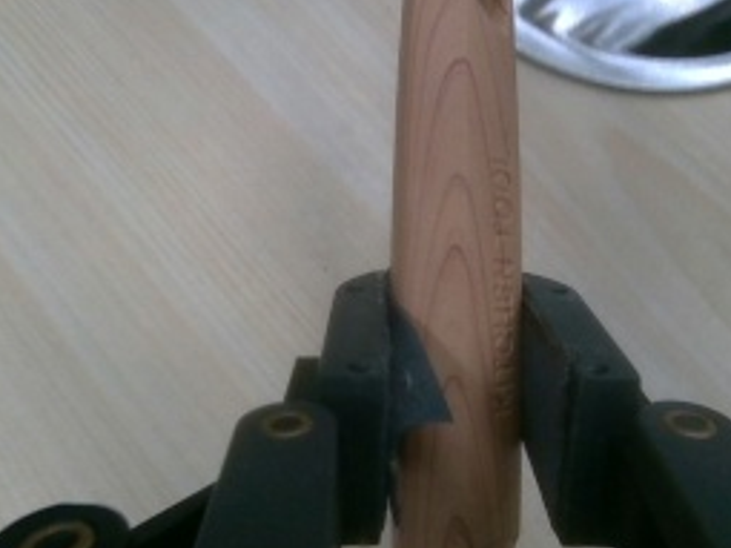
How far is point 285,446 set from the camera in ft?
0.219

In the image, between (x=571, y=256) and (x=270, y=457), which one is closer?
(x=270, y=457)

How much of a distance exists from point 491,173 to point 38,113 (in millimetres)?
145

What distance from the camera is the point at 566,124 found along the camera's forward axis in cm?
17.1

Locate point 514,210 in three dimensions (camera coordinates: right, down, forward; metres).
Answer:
(0.022, -0.009, 0.093)

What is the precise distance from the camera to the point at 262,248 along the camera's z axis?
0.546ft

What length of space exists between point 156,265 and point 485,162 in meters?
0.106

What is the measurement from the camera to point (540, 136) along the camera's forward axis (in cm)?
17.0

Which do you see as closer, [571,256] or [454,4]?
[454,4]

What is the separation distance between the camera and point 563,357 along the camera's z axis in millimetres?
76

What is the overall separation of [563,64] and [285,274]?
9.6 cm

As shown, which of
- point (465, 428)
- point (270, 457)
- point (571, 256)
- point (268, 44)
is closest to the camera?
point (270, 457)

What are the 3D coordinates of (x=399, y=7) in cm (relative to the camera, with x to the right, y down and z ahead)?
(1.0, -7.8, 18.3)

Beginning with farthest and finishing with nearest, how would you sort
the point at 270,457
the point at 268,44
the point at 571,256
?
the point at 268,44
the point at 571,256
the point at 270,457

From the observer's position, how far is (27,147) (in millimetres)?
177

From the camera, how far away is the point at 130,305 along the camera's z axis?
0.539ft

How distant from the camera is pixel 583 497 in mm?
74

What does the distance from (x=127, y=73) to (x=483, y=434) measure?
0.151 meters

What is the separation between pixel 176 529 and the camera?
0.065 m

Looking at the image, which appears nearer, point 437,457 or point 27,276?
point 437,457

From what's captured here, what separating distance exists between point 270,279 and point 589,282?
83mm

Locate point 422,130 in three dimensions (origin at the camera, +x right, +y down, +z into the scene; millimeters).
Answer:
(9, -21, 92)

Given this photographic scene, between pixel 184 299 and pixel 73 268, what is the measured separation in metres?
0.032
